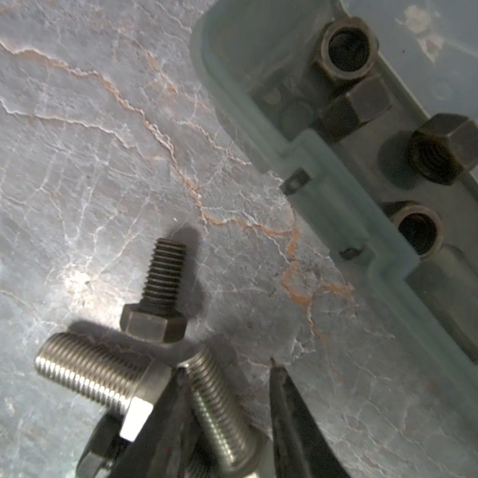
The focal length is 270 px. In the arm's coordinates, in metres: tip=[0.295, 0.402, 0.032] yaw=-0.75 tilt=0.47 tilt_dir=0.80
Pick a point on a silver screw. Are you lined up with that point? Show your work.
Silver screw: at (220, 414)
Where the gripper would land: (226, 370)
Offset right in the picture ≈ -0.003 m
Offset up in the picture ≈ -0.012 m
Picture right, in the arm's axes = (cos(yaw), sin(yaw)) = (cos(-0.75), sin(-0.75)) = (0.732, -0.682)
Picture up, in the arm's axes = (-sin(yaw), cos(yaw)) = (0.682, 0.732)
Move = offset right * picture right + offset up * picture up = -0.003 * (0.732, -0.682) + (-0.012) * (0.682, 0.732) = (-0.010, -0.007) m
Goal = tip + move = (0.295, 0.402) + (-0.010, -0.007) = (0.285, 0.395) m
Length of the move = sqrt((-0.010)^2 + (-0.007)^2) = 0.012 m
Lined up (within 0.02 m)? 0.012 < 0.02, so yes
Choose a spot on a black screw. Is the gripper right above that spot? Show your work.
Black screw: at (98, 449)
Where the gripper would land: (226, 370)
Offset right in the picture ≈ -0.048 m
Offset up in the picture ≈ -0.024 m
Picture right, in the arm's axes = (cos(yaw), sin(yaw)) = (cos(-0.75), sin(-0.75)) = (0.732, -0.682)
Picture up, in the arm's axes = (-sin(yaw), cos(yaw)) = (0.682, 0.732)
Move = offset right * picture right + offset up * picture up = -0.048 * (0.732, -0.682) + (-0.024) * (0.682, 0.732) = (-0.052, 0.015) m
Goal = tip + move = (0.295, 0.402) + (-0.052, 0.015) = (0.243, 0.417) m
Length of the move = sqrt((-0.052)^2 + 0.015^2) = 0.054 m
Lined up (within 0.02 m)? 0.054 >= 0.02, so no
